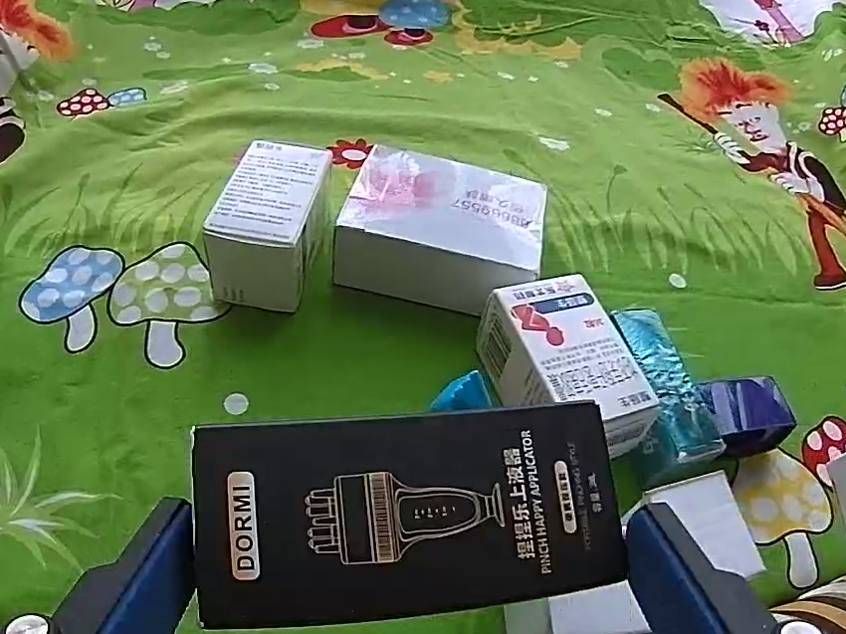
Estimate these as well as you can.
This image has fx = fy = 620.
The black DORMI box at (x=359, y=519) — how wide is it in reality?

Around 3.6 cm.

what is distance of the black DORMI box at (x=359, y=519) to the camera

Around 10.5 cm.

